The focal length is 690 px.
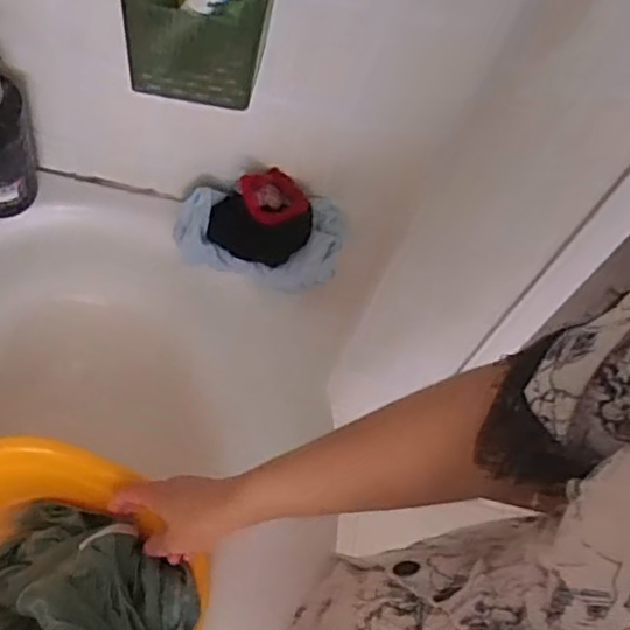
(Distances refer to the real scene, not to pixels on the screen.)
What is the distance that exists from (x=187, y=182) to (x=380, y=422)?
407 mm

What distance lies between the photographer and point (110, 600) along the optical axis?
21.88 inches

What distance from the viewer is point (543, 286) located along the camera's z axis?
3.437 ft

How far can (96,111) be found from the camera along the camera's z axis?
697mm

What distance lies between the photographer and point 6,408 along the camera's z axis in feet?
2.423

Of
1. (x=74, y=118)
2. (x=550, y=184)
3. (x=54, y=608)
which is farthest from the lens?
(x=550, y=184)

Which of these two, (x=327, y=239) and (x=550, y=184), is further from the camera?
(x=550, y=184)

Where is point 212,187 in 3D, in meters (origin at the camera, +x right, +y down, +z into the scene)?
(-0.114, -0.129, 0.740)

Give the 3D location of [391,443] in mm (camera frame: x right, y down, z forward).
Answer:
(45, 86, 460)

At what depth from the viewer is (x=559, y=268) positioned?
102.2cm

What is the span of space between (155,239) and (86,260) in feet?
0.260

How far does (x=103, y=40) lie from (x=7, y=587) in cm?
50.7

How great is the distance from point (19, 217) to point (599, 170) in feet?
2.173

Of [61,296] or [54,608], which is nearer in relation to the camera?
[54,608]

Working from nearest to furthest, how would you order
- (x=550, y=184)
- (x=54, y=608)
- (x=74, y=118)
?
(x=54, y=608), (x=74, y=118), (x=550, y=184)

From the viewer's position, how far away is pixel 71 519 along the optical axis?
2.047 ft

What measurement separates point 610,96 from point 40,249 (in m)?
0.607

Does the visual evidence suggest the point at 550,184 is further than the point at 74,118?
Yes

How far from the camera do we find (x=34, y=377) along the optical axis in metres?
0.747

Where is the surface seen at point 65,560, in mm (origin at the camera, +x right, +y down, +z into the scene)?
(-228, 226, 575)

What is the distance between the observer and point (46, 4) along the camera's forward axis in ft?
1.961

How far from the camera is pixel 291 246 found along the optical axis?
720mm

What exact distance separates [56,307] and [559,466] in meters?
0.543
